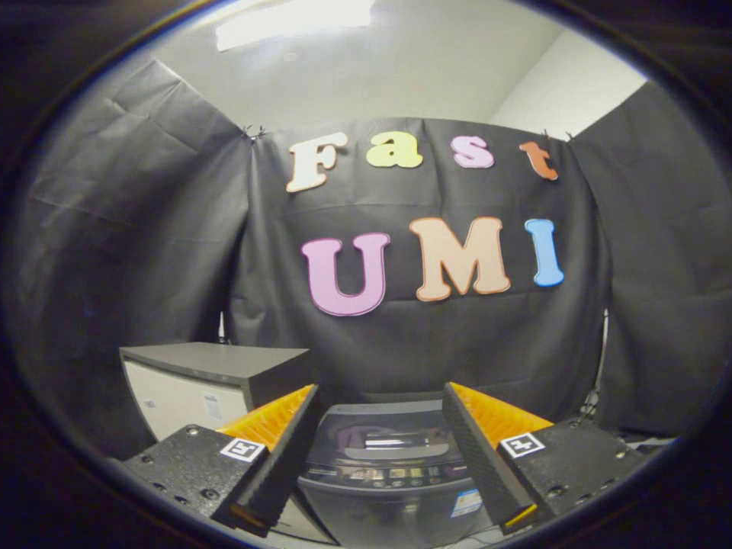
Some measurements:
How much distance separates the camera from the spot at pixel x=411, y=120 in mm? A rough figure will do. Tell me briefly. 813 mm.
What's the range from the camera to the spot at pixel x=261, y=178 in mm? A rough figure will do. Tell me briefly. Approximately 786 mm.
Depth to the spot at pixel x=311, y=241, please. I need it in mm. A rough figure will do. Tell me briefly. Roughly 728 mm.
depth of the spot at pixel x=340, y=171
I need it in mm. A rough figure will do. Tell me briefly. I'd estimate 766 mm.
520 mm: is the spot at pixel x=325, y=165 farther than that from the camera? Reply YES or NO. YES
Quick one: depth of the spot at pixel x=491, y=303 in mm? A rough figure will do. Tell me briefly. 655 mm from the camera.
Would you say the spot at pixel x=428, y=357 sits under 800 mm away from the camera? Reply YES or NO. YES
